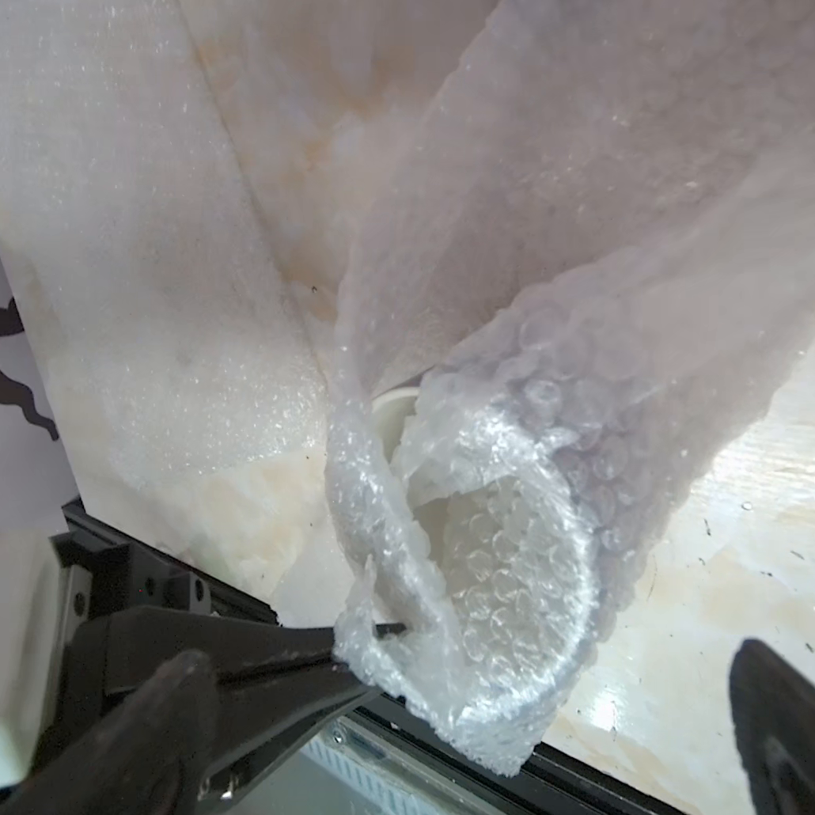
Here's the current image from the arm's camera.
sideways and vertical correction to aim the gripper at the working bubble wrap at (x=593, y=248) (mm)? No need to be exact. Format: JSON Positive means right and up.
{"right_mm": 43, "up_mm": 41}
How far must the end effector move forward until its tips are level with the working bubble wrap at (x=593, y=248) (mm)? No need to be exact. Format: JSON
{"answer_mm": 135}
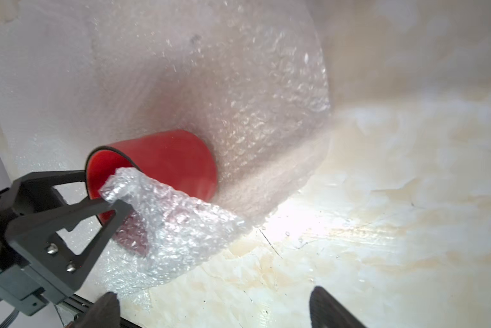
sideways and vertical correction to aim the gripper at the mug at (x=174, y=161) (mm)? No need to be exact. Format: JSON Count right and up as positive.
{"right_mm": -35, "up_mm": 22}
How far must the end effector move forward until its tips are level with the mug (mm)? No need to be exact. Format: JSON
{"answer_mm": 102}
